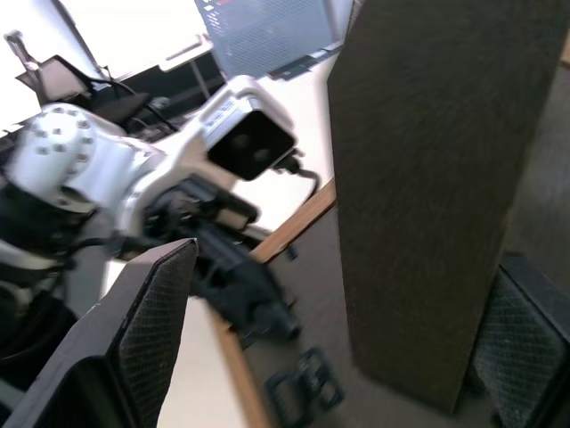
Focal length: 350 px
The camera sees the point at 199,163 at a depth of 195 mm.
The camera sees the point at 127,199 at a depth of 197 mm.
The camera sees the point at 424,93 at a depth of 67 mm.
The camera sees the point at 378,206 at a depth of 81 mm.
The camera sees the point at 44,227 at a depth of 238 mm.
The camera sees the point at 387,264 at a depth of 87 mm.
